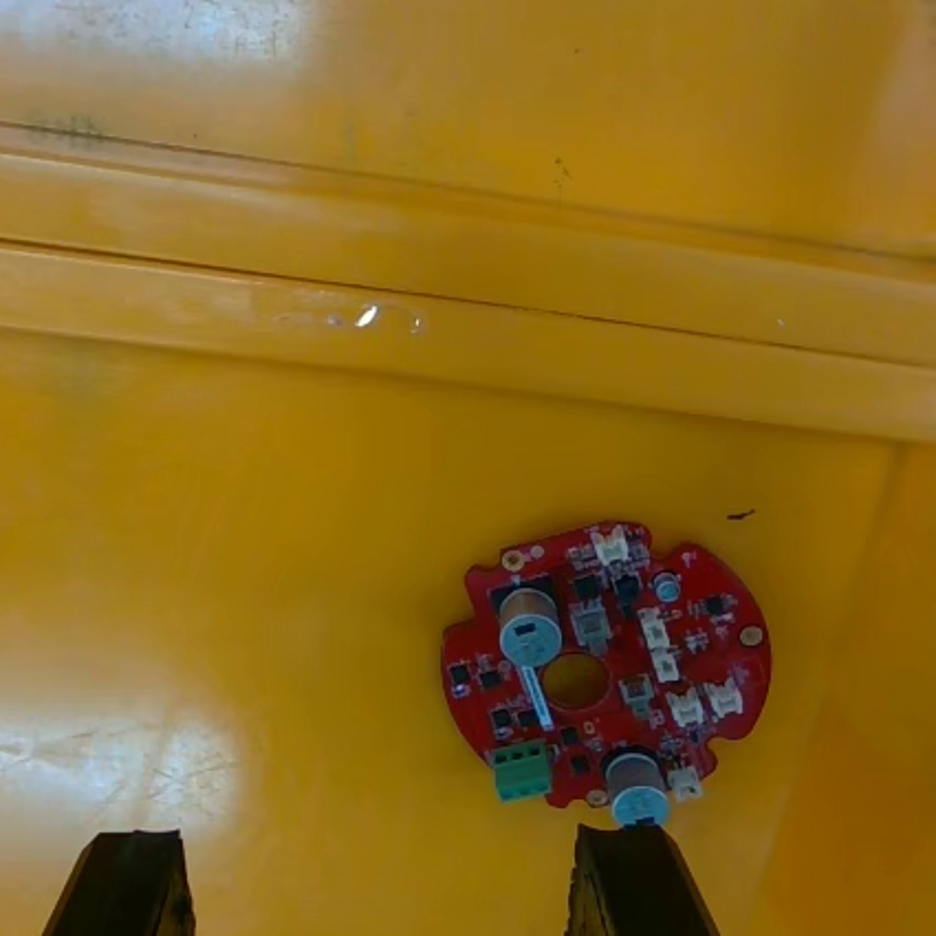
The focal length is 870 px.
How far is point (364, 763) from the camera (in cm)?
26.3
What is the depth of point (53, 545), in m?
0.236
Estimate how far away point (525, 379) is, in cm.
16.2
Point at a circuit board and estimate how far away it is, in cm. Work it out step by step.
Pixel: (672, 657)
Opposite edges: (443, 662), (769, 662)
Size in the image = 769 - 443 = 326 px
Physical size ≈ 9.1 cm
Distance = focal length · physical size / size in the image = 870 · 9.1 / 326 = 24.3 cm
